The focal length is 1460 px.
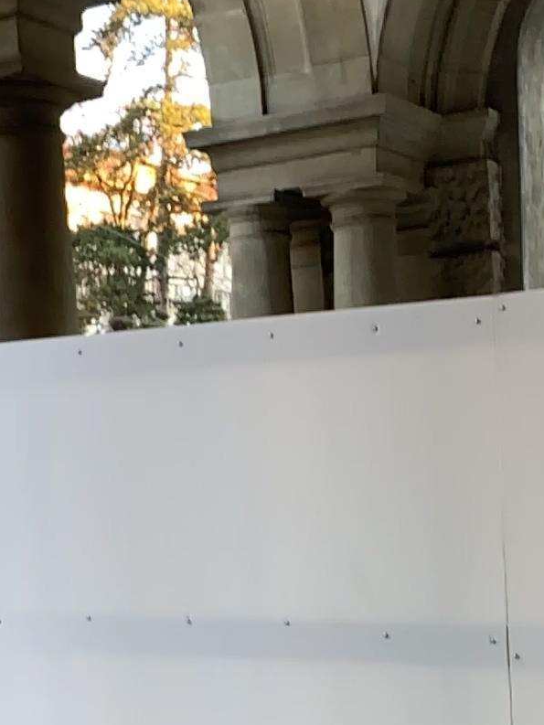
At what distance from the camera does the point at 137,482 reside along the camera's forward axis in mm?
4917

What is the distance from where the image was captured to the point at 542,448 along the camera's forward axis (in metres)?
4.22

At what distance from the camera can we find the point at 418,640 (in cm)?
440

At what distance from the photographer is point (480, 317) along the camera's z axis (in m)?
4.34

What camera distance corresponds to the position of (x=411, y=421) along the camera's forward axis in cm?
443

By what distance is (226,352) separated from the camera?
476 centimetres

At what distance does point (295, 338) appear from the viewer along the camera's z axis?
15.2 ft
